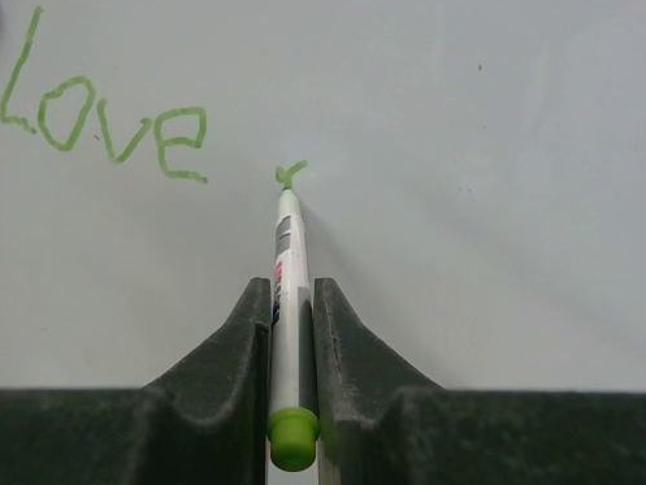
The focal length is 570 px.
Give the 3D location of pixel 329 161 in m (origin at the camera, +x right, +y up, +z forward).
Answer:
(0.002, 0.031, 0.217)

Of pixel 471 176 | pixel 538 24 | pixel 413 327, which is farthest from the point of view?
pixel 413 327

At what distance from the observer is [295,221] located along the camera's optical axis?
19.3 centimetres

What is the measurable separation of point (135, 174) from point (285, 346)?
0.14 m

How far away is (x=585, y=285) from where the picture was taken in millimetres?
222

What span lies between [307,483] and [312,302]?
0.575 ft

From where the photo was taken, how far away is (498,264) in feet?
0.73

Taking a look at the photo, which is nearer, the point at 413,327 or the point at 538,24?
the point at 538,24

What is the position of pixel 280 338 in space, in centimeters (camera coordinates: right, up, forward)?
(-0.9, -2.0, 11.8)

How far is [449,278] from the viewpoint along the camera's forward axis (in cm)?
22.8

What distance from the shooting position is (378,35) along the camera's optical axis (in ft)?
0.65

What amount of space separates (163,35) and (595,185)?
169 mm

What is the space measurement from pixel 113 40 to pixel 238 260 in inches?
3.88

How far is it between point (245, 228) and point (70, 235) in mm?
78

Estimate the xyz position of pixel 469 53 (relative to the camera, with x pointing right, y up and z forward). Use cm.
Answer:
(5.1, 6.6, 19.8)

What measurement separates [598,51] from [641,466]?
193 millimetres

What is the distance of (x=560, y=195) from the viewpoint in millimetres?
211

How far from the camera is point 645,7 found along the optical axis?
18.7 cm

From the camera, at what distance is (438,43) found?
198mm

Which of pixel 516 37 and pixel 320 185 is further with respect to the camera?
pixel 320 185

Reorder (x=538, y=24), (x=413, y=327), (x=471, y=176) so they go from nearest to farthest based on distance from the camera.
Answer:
(x=538, y=24), (x=471, y=176), (x=413, y=327)

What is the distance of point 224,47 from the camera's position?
0.21 meters

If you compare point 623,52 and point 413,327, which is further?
point 413,327
